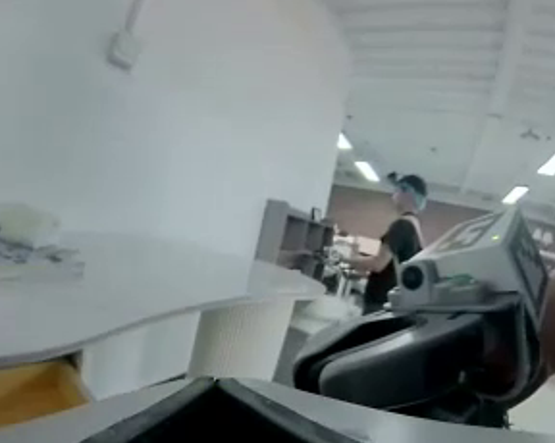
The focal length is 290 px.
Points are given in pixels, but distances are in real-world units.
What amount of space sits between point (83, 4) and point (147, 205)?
65.3 centimetres

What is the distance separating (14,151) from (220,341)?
0.751 metres

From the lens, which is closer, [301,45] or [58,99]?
[58,99]

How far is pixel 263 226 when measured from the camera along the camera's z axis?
1601 millimetres

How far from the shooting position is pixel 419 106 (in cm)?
325.1

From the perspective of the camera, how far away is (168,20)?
2.782 ft

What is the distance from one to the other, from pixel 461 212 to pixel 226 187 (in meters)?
6.088

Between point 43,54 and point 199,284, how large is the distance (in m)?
0.698

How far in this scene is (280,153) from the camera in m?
1.663

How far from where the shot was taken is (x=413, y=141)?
430.2cm

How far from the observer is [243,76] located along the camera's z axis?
1.259m

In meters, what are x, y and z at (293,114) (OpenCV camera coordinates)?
(0.111, -0.634, 1.724)

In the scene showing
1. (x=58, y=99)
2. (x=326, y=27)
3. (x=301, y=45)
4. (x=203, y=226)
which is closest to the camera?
(x=58, y=99)

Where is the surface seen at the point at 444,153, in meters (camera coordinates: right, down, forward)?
(2.602, -1.053, 4.417)

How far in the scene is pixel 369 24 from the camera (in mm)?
2081

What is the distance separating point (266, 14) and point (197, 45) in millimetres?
567

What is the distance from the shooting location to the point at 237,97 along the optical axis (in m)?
1.248

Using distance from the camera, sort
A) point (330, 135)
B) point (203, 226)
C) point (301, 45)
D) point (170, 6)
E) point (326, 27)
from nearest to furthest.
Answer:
point (170, 6) → point (203, 226) → point (301, 45) → point (326, 27) → point (330, 135)

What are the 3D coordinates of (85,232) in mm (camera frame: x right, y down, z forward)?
(-557, 27, 737)

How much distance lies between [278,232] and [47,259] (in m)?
1.253

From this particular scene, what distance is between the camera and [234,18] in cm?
112.9

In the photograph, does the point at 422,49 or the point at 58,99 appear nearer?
the point at 58,99

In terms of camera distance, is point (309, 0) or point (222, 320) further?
point (309, 0)
